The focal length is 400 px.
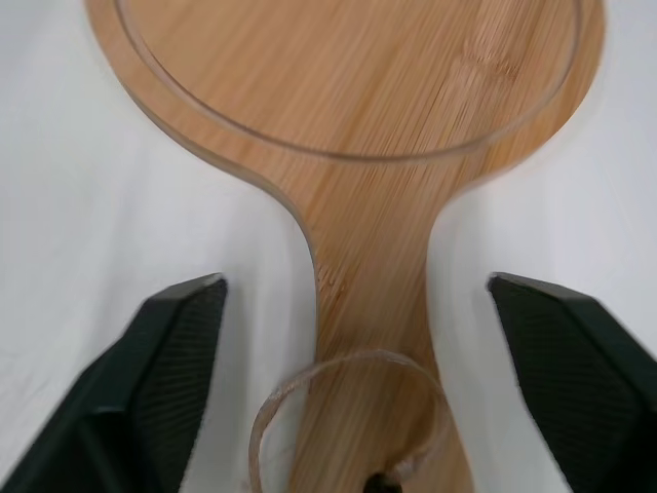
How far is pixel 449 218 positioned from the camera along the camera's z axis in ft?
0.40

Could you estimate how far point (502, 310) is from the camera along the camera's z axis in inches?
3.65

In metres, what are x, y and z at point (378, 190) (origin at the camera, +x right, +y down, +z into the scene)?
(0.014, -0.017, 0.116)

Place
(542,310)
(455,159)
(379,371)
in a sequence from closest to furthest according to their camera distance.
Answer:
(542,310) < (379,371) < (455,159)

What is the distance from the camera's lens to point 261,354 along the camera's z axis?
102mm

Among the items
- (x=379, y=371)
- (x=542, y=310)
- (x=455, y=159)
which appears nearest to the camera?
(x=542, y=310)

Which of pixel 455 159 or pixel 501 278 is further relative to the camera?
pixel 455 159

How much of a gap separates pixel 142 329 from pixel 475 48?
0.14m

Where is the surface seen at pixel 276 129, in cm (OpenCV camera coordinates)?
(-1.6, -3.6, 12.2)

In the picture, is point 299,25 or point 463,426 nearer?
point 463,426

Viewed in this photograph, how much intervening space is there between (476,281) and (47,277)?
0.12 metres

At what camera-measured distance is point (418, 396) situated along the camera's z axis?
0.330 feet

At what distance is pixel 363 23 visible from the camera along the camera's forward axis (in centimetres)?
13.7

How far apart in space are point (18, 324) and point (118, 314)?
0.080 feet

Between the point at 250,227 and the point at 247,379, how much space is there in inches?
1.66

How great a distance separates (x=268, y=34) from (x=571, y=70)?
4.24 inches

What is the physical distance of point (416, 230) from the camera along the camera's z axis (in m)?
0.11

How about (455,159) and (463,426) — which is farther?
(455,159)

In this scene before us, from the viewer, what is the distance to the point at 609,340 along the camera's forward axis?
66mm

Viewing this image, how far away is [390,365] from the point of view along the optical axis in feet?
0.33

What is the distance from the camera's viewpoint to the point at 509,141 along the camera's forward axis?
131 millimetres

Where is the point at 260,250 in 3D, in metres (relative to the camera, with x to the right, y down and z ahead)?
(-0.019, 0.000, 0.110)

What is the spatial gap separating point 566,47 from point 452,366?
12.5 cm
